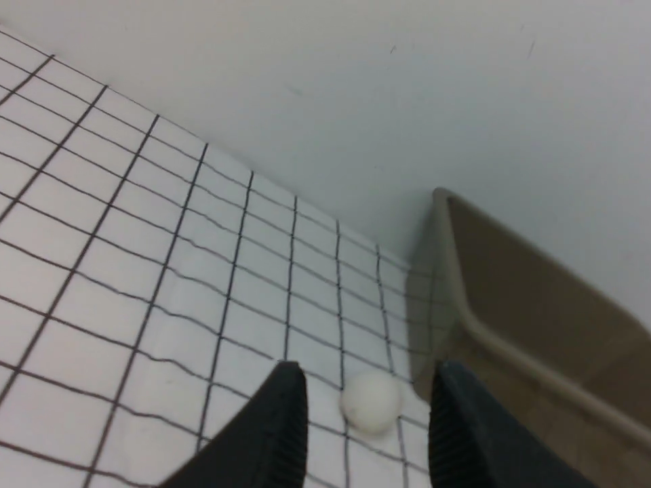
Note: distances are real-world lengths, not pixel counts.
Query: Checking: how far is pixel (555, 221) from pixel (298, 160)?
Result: 268 mm
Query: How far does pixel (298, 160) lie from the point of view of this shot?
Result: 588 mm
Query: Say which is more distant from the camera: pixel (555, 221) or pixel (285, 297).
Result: pixel (555, 221)
